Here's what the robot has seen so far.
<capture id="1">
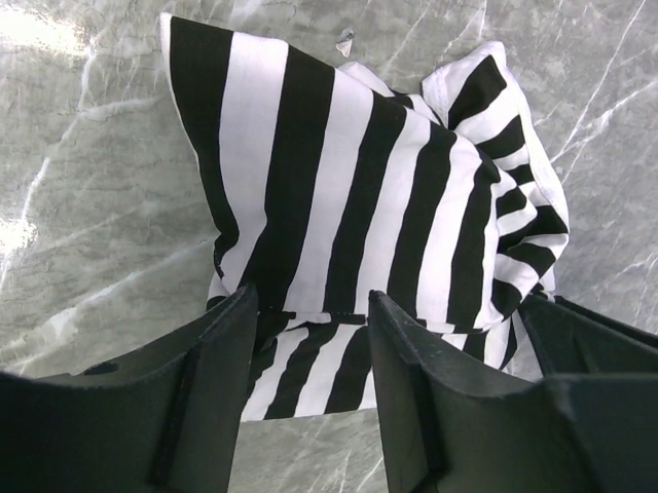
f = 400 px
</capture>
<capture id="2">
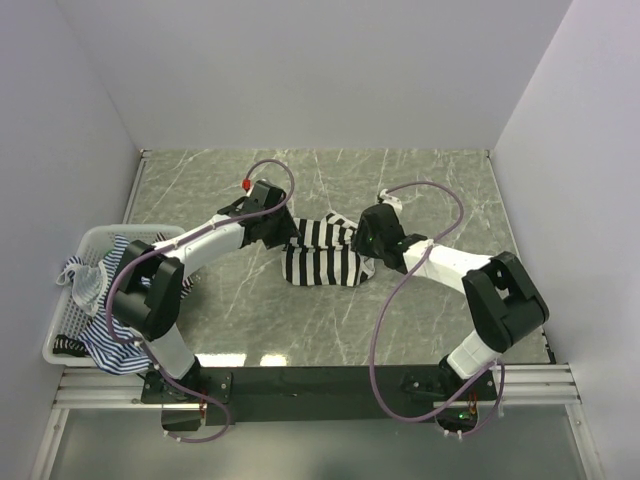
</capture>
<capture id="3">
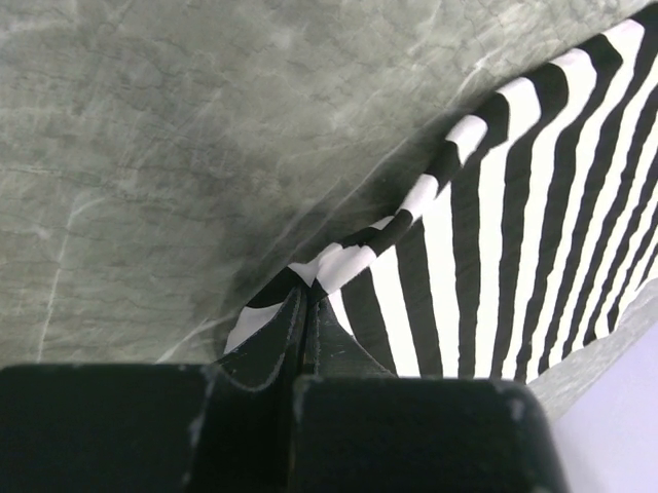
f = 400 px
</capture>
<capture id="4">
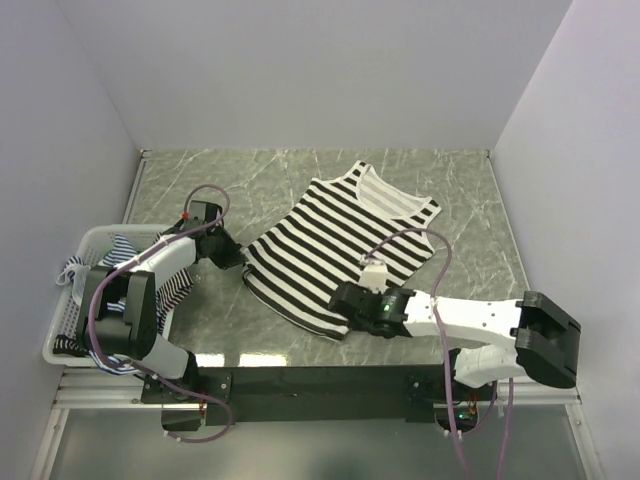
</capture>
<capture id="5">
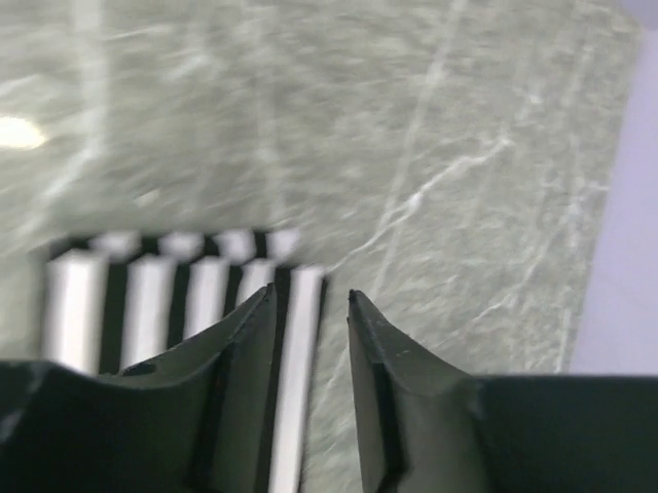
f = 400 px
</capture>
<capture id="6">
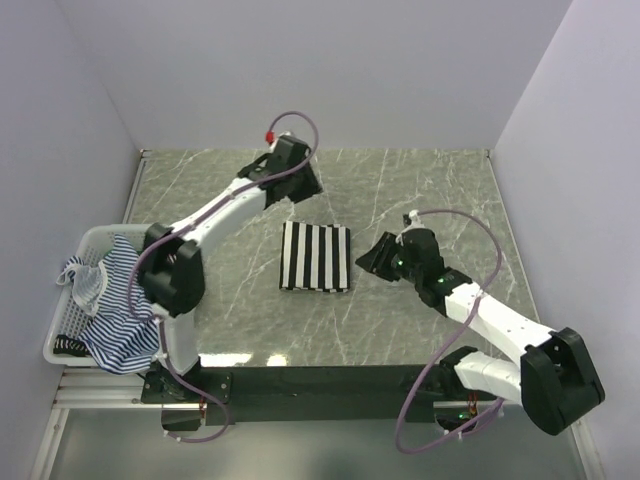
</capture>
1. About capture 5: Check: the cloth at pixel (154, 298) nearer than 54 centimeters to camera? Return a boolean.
true
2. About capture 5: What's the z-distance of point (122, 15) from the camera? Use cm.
The camera is 23.5 centimeters from point (122, 15).
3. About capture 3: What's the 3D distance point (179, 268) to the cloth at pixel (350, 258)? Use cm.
About 6.7 centimeters apart.
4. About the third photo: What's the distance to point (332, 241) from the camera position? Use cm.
Depth: 18.9 centimeters.
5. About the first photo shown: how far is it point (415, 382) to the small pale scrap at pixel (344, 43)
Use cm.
About 17.6 centimeters.
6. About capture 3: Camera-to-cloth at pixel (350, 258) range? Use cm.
Close to 15.2 centimeters.
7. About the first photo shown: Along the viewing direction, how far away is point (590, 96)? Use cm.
Maybe 29.1 centimeters.
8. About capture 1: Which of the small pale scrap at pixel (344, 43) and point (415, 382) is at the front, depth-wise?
Point (415, 382) is closer.
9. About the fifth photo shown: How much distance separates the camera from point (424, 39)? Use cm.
It's 35.2 centimeters away.
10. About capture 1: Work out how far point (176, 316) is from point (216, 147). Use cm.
Close to 10.2 centimeters.
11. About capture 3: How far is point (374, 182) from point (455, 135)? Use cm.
That's roughly 4.1 centimeters.
